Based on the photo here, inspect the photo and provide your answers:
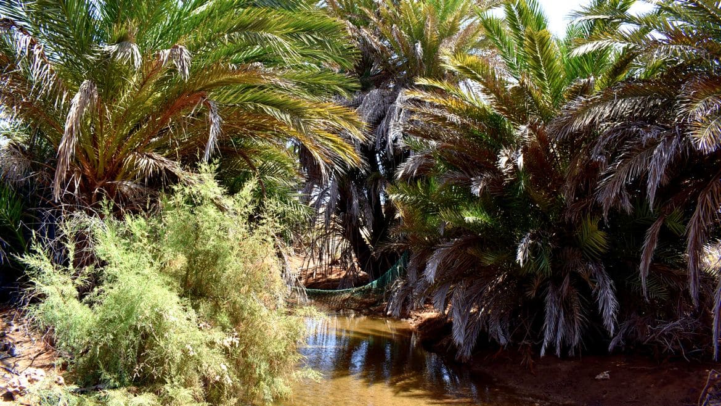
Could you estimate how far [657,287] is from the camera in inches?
270

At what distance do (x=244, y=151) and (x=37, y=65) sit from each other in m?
3.23

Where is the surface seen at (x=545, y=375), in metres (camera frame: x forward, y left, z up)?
(7.49, -2.67, -2.49)

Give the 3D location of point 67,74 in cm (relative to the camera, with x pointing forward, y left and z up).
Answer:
(618, 350, 153)

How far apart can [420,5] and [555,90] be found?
7.18m

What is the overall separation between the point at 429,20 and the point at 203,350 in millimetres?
10809

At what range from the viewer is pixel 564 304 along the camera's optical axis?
7.45 m

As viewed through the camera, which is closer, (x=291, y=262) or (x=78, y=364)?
(x=78, y=364)

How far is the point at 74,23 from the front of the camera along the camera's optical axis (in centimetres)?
579

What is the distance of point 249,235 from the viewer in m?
5.88

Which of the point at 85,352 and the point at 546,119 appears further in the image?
the point at 546,119

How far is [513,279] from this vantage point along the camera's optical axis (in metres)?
8.19

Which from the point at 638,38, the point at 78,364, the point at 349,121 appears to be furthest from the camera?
the point at 349,121

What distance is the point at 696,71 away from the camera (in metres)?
6.24

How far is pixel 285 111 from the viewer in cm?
674

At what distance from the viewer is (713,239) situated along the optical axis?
6.90m

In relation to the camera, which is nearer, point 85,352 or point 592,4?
point 85,352

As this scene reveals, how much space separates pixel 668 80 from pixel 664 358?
3.58 meters

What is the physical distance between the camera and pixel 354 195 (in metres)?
14.4

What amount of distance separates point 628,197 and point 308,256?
11678 millimetres

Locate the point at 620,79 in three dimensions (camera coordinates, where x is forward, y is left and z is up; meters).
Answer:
(7.66, -3.85, 1.83)

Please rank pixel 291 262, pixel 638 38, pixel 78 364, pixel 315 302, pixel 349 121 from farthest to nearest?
pixel 315 302 > pixel 291 262 > pixel 349 121 > pixel 638 38 > pixel 78 364

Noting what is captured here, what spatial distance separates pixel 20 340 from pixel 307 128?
4085mm
